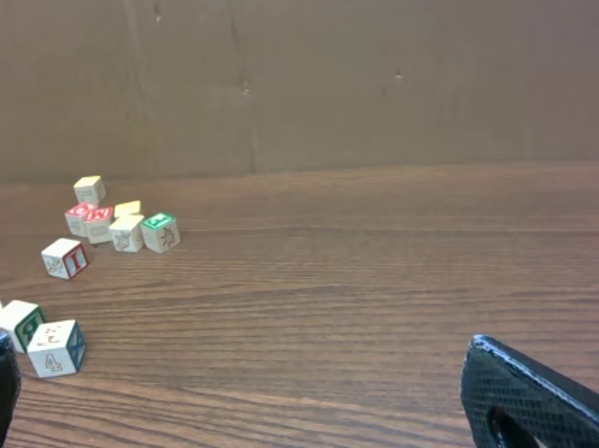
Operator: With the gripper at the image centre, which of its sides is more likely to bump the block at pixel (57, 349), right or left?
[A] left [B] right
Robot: [A] left
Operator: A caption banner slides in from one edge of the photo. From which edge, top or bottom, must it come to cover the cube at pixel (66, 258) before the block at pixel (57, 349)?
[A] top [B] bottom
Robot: [A] top
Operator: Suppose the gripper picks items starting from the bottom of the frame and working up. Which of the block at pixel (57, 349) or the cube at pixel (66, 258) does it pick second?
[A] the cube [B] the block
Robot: [A] the cube
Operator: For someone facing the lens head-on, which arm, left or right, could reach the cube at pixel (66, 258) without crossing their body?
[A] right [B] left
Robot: [A] right
